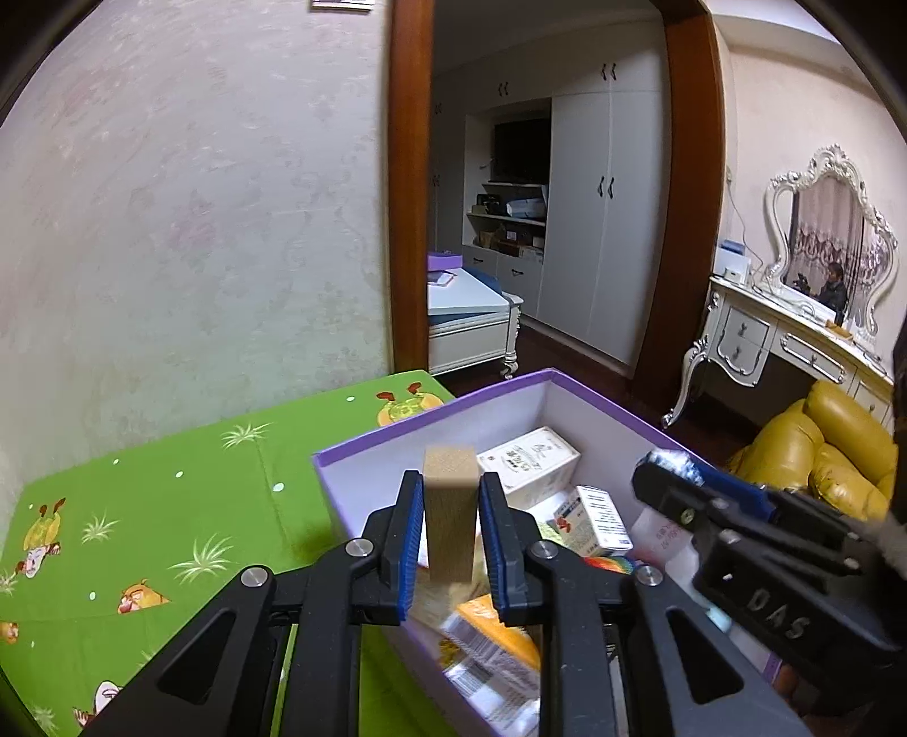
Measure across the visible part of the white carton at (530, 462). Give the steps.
True size ≈ 6.9 cm
Edge pixels: (519, 436), (546, 499)
Apparent size = √((546 - 519)² + (499 - 436)²) = 69 px
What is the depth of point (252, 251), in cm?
38.7
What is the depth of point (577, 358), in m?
2.12
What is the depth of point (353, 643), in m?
0.05
